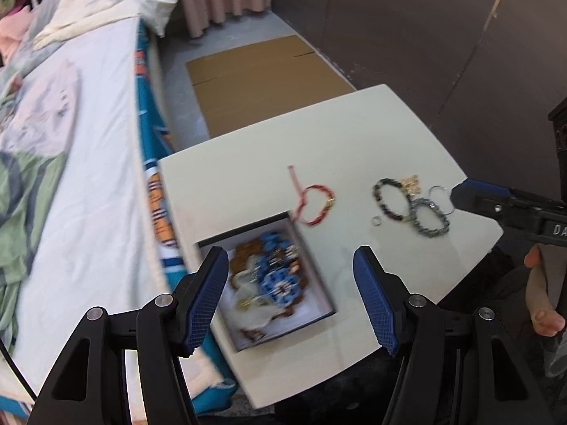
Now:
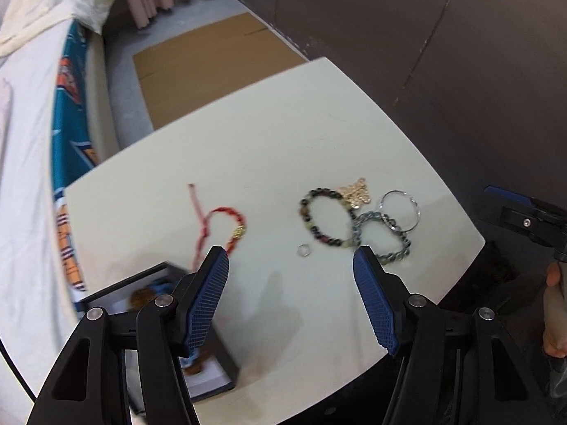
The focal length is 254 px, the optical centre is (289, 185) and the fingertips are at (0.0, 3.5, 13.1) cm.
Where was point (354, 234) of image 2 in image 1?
[411, 213]
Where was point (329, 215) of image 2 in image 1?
[393, 198]
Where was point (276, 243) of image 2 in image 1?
[356, 214]
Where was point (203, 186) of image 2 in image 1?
[299, 169]
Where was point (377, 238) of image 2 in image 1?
[426, 217]
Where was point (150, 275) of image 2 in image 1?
[263, 226]
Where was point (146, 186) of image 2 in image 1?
[248, 164]
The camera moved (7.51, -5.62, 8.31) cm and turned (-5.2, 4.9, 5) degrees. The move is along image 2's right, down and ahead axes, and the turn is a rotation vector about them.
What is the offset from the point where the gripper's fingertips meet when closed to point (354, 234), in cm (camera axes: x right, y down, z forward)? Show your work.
In image 1: (411, 213)
Lens distortion: small
Without the rotation = (411, 213) rotated by (5.2, -4.9, -5) degrees = (386, 180)
Shift in y = 180 - 234 = -54 px
Pixels from centre = 180 - 185 = -5 px
Depth = (focal length * move down - pixels from centre * move ahead) / shift = (254 * (-5.62) - (-5) * 8.31) / (-54) = (-1427.48 - (-41.55)) / (-54) = -1385.93 / (-54) = 25.7 cm
Right of the camera: about 6.9 cm
Down from the camera: about 5.2 cm
From the fingertips = (right, down, depth) - fingertips = (6.9, 5.2, 25.7) - (0.0, 3.5, 13.1) = (6.9, 1.7, 12.6) cm
Would closing now pinch that exact spot? no
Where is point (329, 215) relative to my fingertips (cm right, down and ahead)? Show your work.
In image 1: (393, 198)
Lens distortion: small
Without the rotation = (393, 198) rotated by (5.2, -4.9, -5) degrees = (368, 167)
Shift in y = 167 - 215 = -48 px
Pixels from centre = 167 - 185 = -18 px
Depth = (focal length * move down - pixels from centre * move ahead) / shift = (254 * (-5.62) - (-18) * 8.31) / (-48) = (-1427.48 - (-149.58)) / (-48) = -1277.9 / (-48) = 26.6 cm
Right of the camera = (x - centre x) * depth / focal length = (329 - 289) * 26.6 / 254 = 4.2 cm
Down from the camera = (y - centre y) * depth / focal length = (215 - 185) * 26.6 / 254 = 3.1 cm
From the fingertips = (right, down, depth) - fingertips = (4.2, 3.1, 26.6) - (0.0, 3.5, 13.1) = (4.2, -0.4, 13.5) cm
Would closing now pinch that exact spot? no
